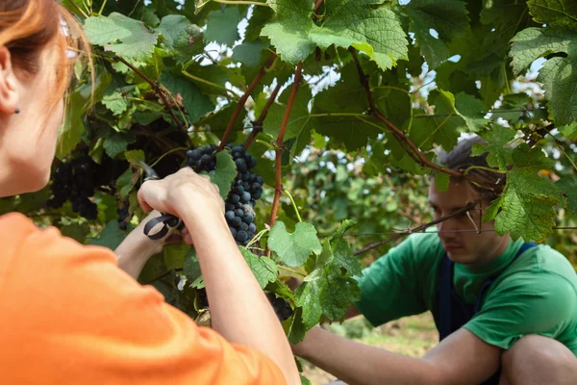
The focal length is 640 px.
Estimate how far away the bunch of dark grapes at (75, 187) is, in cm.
192.6
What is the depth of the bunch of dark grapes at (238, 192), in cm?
140.0
